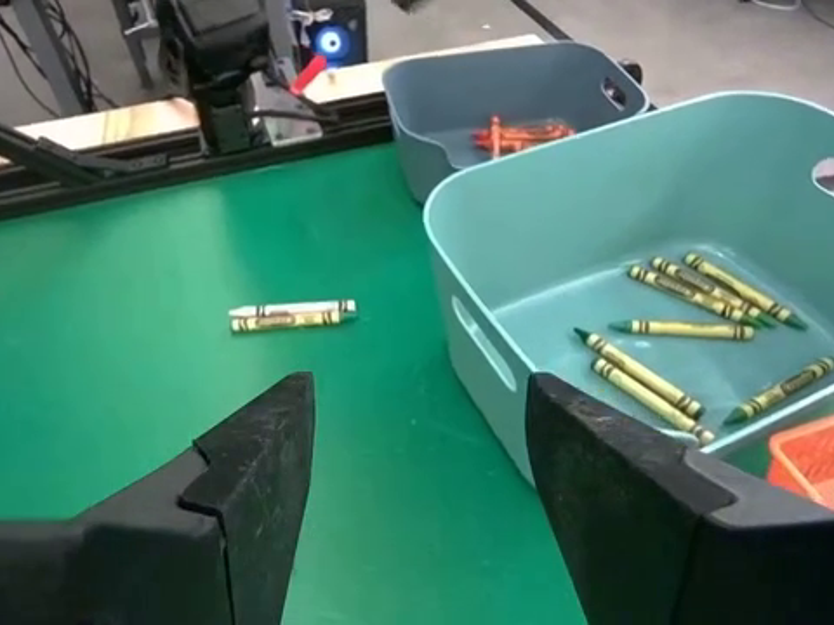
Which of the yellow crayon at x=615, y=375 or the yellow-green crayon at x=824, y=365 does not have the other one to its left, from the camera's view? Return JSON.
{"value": "the yellow crayon"}

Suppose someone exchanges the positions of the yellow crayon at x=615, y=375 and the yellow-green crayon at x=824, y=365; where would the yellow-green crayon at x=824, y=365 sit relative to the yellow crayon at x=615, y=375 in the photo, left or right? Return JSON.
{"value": "left"}

